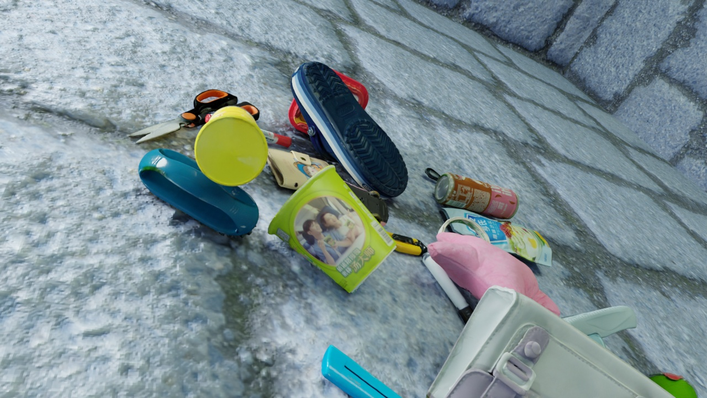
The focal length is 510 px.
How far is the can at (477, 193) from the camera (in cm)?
91.1
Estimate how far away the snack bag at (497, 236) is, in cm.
86.5
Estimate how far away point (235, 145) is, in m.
0.56
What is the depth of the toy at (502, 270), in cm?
67.5
